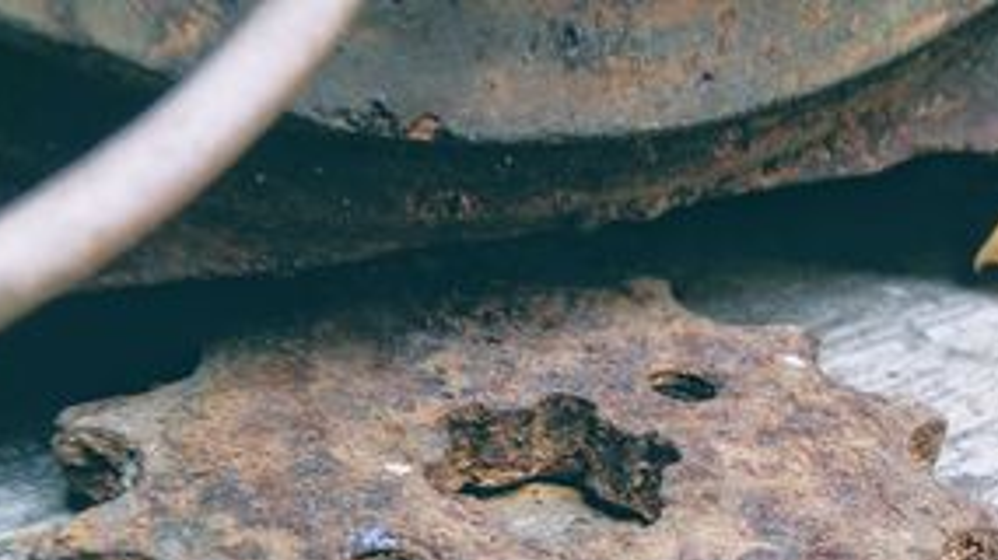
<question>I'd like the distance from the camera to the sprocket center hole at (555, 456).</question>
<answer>5.4 in</answer>
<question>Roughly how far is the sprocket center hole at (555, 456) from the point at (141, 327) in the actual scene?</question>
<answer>1.4 in</answer>
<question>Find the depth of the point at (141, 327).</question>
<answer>5.7 in</answer>
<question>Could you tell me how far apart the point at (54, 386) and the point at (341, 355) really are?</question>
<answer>0.9 in</answer>
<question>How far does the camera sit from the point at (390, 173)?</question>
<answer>5.2 in</answer>
